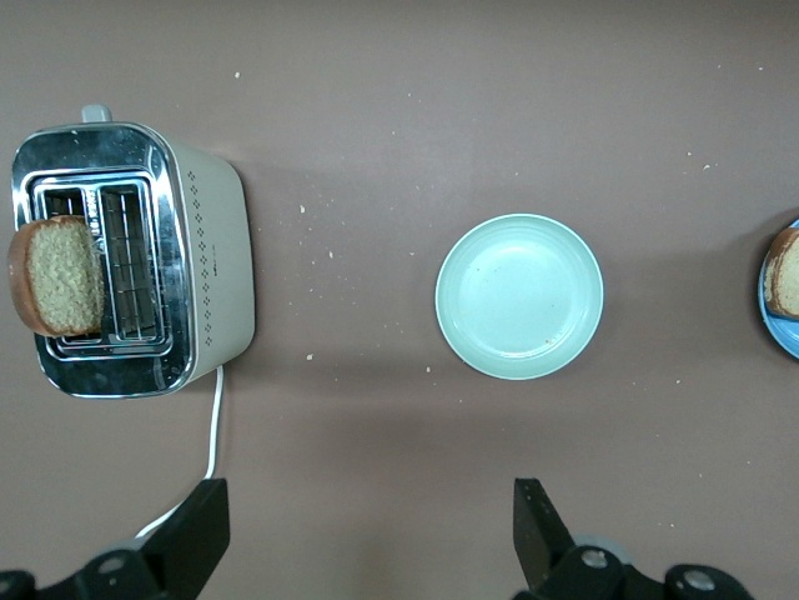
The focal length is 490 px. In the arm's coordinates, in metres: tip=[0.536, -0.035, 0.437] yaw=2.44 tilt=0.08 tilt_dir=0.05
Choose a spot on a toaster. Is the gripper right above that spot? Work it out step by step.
Toaster: pixel (159, 203)
Going straight down, the gripper lands at: (417, 303)
Error right in the picture ≈ -0.216 m
Error up in the picture ≈ 0.118 m
Picture right, in the arm's axes = (cos(yaw), sin(yaw)) = (cos(2.44), sin(2.44)) = (-0.764, 0.645)
Picture up, in the arm's axes = (-sin(yaw), cos(yaw)) = (-0.645, -0.764)
Move = error right × picture right + error up × picture up = -0.216 × (-0.764, 0.645) + 0.118 × (-0.645, -0.764) = (0.089, -0.229) m
New position = tip + move = (0.536, -0.035) + (0.089, -0.229) = (0.625, -0.264) m
Length of the move = √(0.089² + (-0.229)²) = 0.246 m
Lined up (within 0.02 m)? 0.246 ≥ 0.02, so no
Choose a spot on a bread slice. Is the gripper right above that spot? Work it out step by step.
Bread slice: pixel (54, 261)
Going straight down, the gripper lands at: (417, 303)
Error right in the picture ≈ -0.303 m
Error up in the picture ≈ 0.070 m
Picture right, in the arm's axes = (cos(yaw), sin(yaw)) = (cos(2.44), sin(2.44)) = (-0.764, 0.645)
Picture up, in the arm's axes = (-sin(yaw), cos(yaw)) = (-0.645, -0.764)
Move = error right × picture right + error up × picture up = -0.303 × (-0.764, 0.645) + 0.070 × (-0.645, -0.764) = (0.186, -0.249) m
New position = tip + move = (0.536, -0.035) + (0.186, -0.249) = (0.722, -0.284) m
Length of the move = √(0.186² + (-0.249)²) = 0.311 m
Lined up (within 0.02 m)? 0.311 ≥ 0.02, so no
